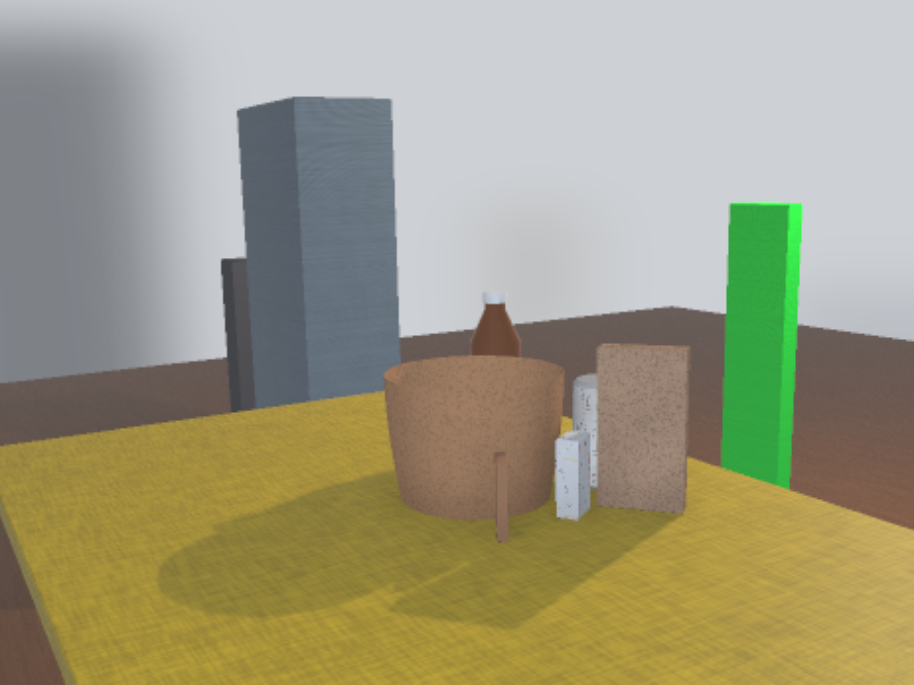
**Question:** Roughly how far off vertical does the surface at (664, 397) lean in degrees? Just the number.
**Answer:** 0

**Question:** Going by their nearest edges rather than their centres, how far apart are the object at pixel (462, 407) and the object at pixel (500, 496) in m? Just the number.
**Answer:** 0.01

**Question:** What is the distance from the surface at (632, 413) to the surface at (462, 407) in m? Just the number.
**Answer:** 0.18

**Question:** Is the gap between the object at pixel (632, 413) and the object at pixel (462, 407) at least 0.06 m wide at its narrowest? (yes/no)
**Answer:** No

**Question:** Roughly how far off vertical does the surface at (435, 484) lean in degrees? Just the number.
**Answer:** 9

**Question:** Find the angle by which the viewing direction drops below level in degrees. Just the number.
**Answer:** 10

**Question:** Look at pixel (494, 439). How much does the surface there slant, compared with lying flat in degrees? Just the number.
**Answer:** 85

